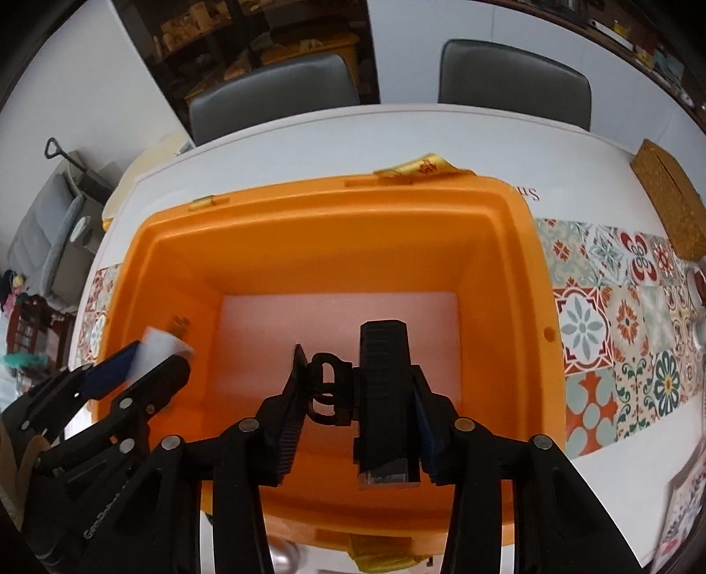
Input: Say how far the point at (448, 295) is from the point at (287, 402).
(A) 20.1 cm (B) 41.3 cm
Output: A
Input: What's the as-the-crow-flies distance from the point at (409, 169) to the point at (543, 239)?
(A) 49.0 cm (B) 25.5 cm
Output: B
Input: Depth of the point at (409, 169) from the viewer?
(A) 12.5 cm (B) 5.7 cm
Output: A
